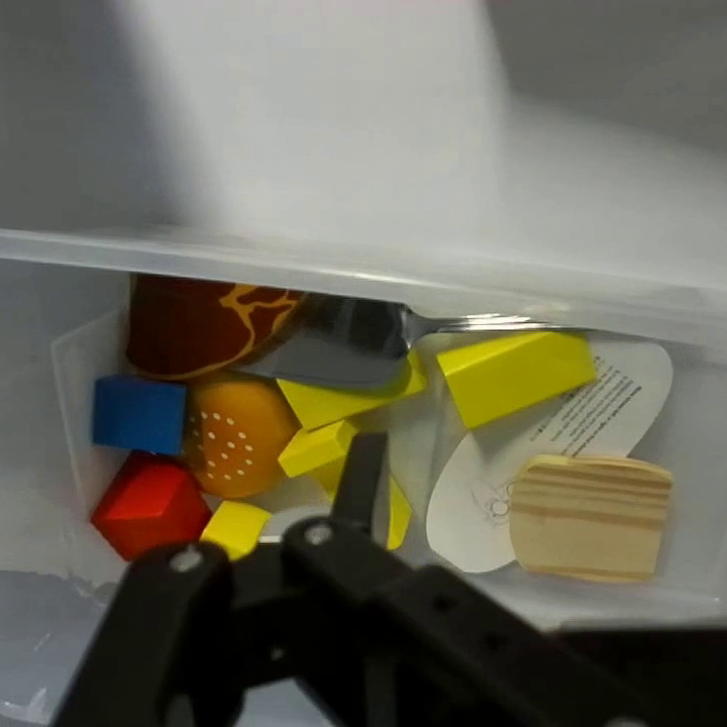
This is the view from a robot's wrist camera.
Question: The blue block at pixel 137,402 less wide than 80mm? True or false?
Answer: True

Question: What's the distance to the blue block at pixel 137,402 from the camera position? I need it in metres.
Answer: About 0.302m

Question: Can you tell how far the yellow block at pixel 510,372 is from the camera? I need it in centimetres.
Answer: About 28.9cm

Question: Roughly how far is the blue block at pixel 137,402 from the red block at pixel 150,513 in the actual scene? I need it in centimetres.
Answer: About 4.7cm

